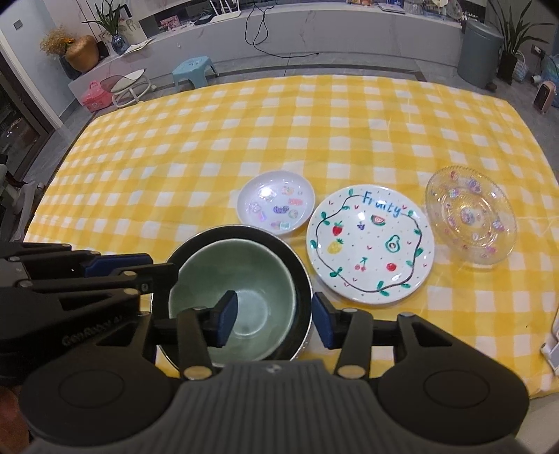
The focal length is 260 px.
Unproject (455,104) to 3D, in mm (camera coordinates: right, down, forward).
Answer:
(364, -267, 391)

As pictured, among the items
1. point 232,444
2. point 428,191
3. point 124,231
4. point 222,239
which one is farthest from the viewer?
point 124,231

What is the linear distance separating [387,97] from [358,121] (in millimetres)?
104

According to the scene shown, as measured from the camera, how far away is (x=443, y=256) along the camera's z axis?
26.8 cm

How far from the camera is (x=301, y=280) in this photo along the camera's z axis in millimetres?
189

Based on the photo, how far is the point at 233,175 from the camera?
14.97 inches

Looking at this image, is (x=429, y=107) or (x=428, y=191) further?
(x=429, y=107)

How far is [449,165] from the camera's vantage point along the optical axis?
1.071ft

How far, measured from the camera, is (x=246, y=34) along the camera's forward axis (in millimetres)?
1286

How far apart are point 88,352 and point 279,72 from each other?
1.55m

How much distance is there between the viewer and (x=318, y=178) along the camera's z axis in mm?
350

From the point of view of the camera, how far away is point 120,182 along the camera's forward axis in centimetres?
43.4

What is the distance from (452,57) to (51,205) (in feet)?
6.83

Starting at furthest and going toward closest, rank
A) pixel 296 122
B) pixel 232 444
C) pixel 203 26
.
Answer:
pixel 203 26 > pixel 296 122 > pixel 232 444

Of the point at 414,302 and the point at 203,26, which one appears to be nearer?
the point at 414,302

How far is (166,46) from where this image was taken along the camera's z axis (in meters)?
1.37

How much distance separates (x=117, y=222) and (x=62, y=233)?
180mm

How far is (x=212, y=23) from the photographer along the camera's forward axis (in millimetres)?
1229

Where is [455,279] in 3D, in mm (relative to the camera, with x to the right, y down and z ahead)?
(210, 52, 252)

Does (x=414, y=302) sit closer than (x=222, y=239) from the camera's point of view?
No

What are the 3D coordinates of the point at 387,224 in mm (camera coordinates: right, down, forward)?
(133, -14, 294)

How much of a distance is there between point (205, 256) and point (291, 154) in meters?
0.23

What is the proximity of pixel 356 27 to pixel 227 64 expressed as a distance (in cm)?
86.9
